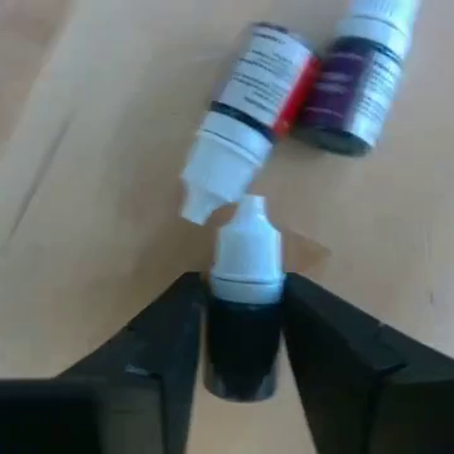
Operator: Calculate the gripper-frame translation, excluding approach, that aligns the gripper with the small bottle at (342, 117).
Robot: 18 millimetres right, 46 millimetres up.
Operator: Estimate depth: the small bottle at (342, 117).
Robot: Around 89 millimetres.
